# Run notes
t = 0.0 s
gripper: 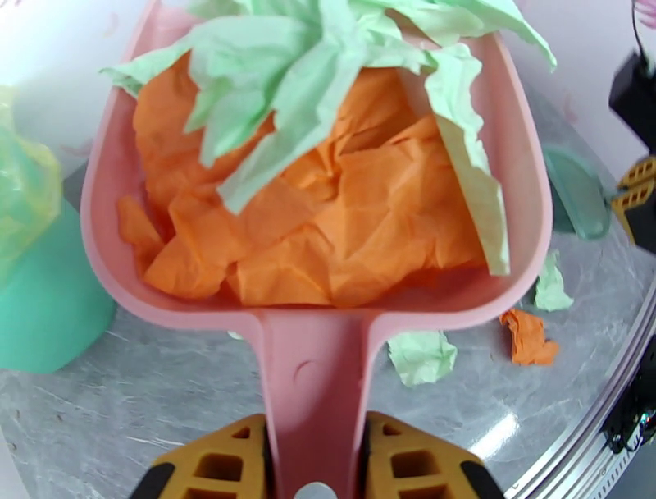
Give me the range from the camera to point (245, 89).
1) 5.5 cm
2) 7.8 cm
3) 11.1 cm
2
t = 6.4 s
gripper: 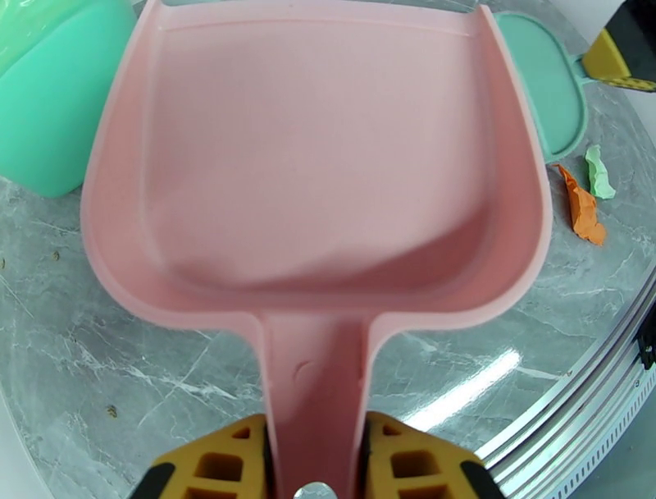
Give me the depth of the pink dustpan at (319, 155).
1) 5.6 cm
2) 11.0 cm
2
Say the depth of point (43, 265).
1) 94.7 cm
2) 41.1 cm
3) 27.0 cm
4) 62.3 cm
3
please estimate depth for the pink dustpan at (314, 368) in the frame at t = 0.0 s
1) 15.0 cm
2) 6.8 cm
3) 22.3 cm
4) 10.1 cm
2
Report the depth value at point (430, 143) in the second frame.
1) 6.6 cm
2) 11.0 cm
2
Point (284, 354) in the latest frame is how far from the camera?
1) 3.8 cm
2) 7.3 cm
2
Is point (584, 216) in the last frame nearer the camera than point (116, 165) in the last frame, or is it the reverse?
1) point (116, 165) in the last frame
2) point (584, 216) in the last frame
1
